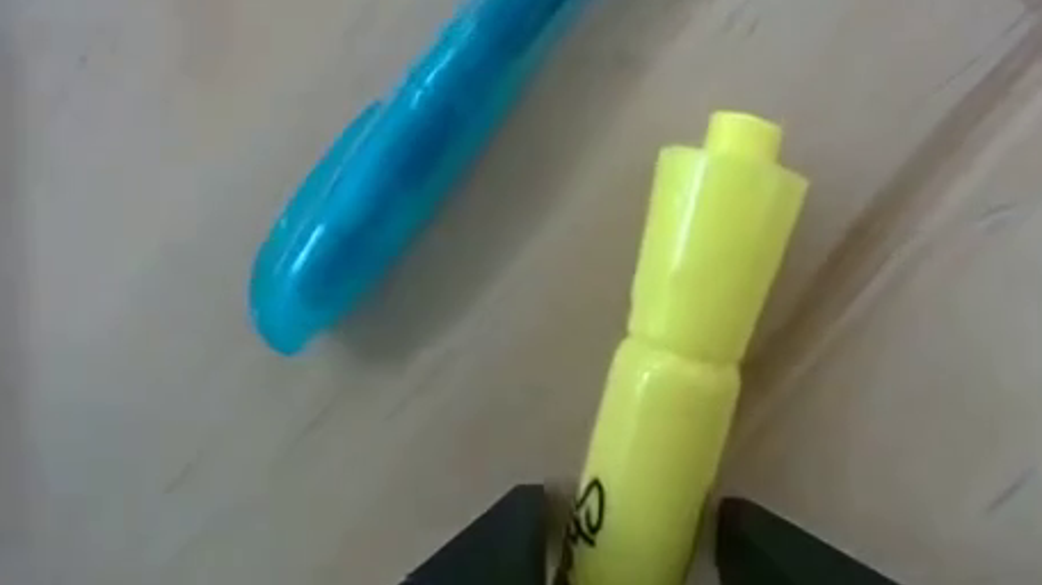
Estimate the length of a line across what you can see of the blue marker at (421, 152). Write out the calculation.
Physical span ≈ 1.3 cm
Endpoints: (366, 108), (457, 181)
Span in the image = √((457 - 366)² + (181 - 108)²) = 117 px
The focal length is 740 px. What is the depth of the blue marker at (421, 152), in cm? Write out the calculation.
Distance = focal length × physical span / span in the image = 740 × 1.3 / 117 = 8.2 cm
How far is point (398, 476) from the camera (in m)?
0.099
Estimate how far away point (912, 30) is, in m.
0.086
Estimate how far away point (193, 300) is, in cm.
9.5
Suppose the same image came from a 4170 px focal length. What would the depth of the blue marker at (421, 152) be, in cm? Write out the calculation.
Distance = focal length × physical span / span in the image = 4170 × 1.3 / 117 = 46.3 cm
